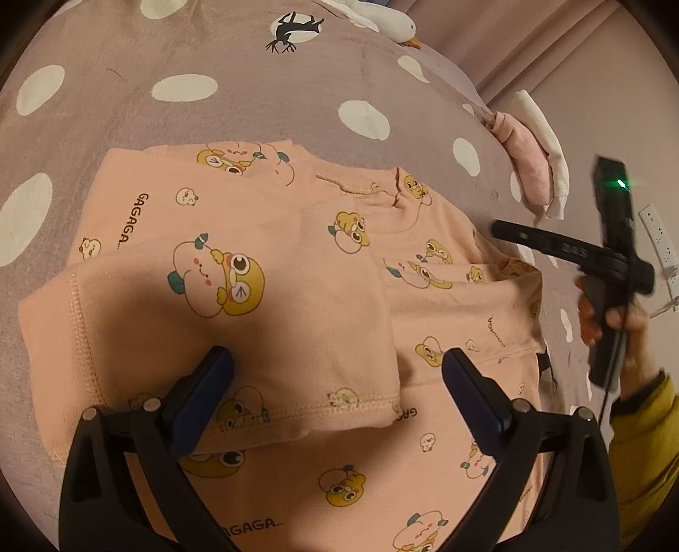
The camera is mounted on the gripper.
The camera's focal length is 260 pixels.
Question: How far off is the dotted bedspread seen at (254, 106) from whoever took this picture? Give it in cm. Leave out the unit.
Answer: 18.6

Question: Estimate the real-world distance between the dotted bedspread seen at (254, 106) and pixel (231, 332). Give it in cm. Leave out the unit.
Answer: 19.7

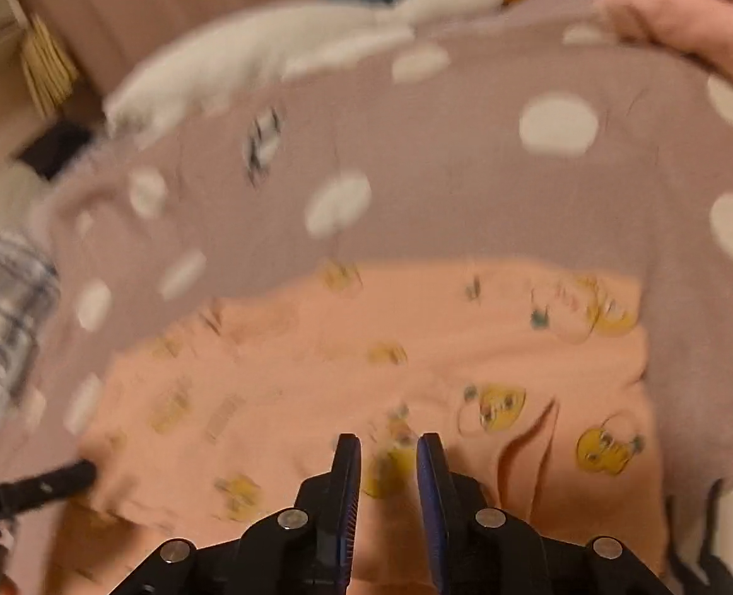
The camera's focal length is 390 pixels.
Question: How far off is pixel (219, 226) from whoever took this picture? Give it in cm. Leave out the unit.
Answer: 39.6

Question: Estimate the real-world distance between the garment seen at (387, 355) and pixel (392, 313). Give it in cm. Leave out the unit.
Answer: 2.5

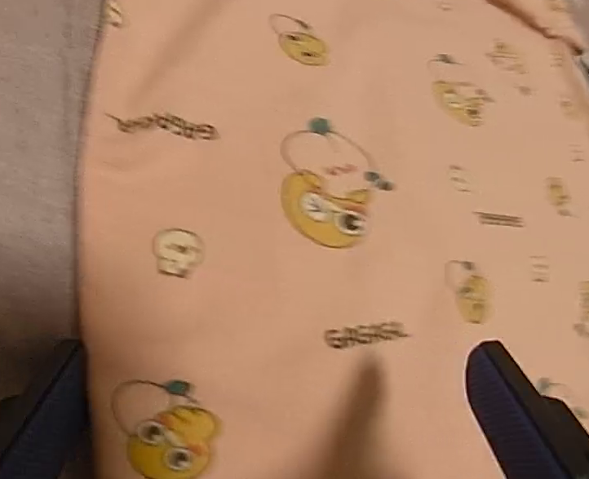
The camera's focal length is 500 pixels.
Question: How far off is pixel (294, 221) from whoever took this picture? Give it in cm. Leave out the unit.
Answer: 14.4

Question: Estimate the real-world distance between pixel (553, 148) and the small peach shirt seen at (336, 134). Give it in cm. Leave out the unit.
Answer: 17.5

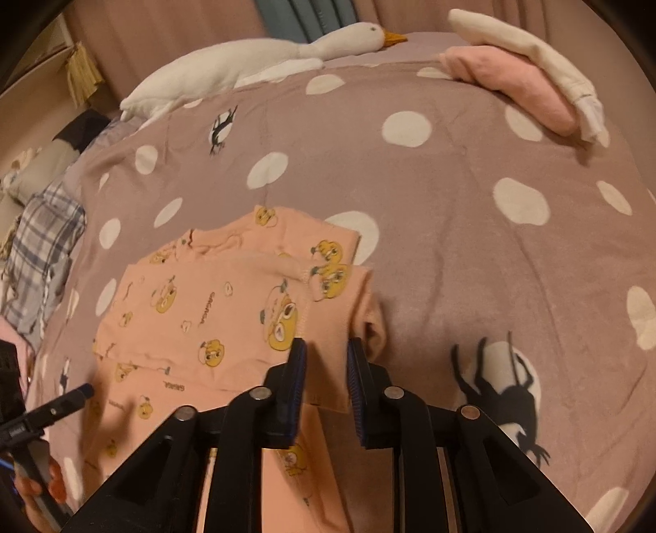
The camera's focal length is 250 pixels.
Question: How far off is pixel (509, 324) from whoever took this picture? Give it in cm. Leave out the unit.
Answer: 13.2

Question: Estimate the real-world distance between the dotted bedspread seen at (472, 230) and pixel (515, 191). Give it in cm. Leave out the unit.
Answer: 9.4

